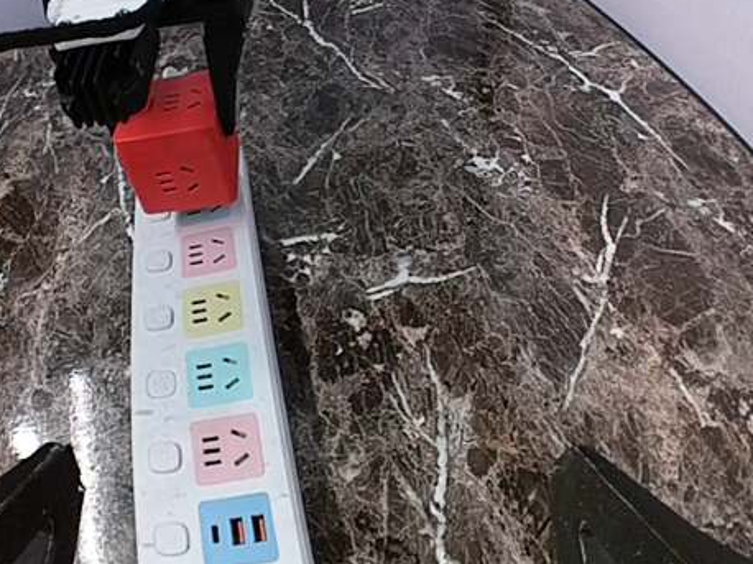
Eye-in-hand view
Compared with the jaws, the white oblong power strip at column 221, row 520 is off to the left.
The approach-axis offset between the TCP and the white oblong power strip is 80 millimeters.
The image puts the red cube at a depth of 300 millimeters.
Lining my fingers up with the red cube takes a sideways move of 77 millimeters left.
